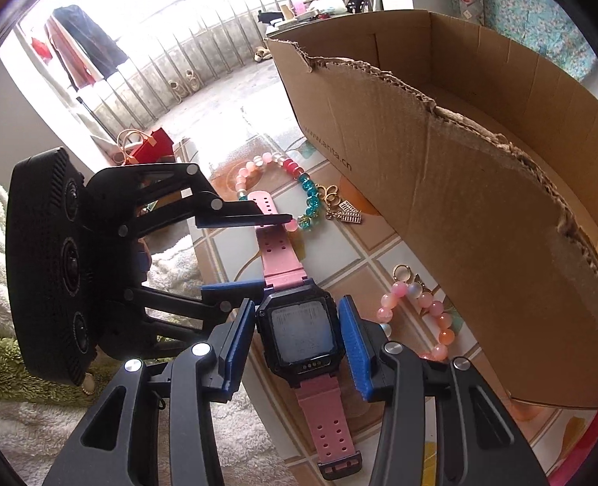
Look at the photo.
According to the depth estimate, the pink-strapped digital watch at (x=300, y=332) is 0.121 meters from the camera.
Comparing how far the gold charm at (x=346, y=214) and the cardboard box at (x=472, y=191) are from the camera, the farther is the gold charm.
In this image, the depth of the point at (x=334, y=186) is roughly 0.218 meters.
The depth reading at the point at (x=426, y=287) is 0.157 meters.
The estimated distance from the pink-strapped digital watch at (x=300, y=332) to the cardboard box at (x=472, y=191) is 0.110 meters.
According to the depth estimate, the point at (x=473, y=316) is 0.125 meters from the camera.
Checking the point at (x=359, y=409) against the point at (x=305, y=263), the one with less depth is the point at (x=359, y=409).
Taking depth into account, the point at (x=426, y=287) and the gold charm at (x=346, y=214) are 0.090 meters apart.
